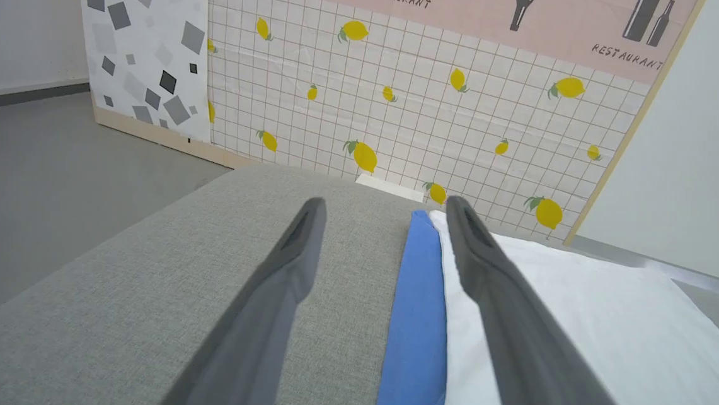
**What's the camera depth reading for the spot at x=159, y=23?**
39.7 inches.

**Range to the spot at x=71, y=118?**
52.7 inches.

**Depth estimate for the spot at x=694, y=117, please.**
32.8 inches.

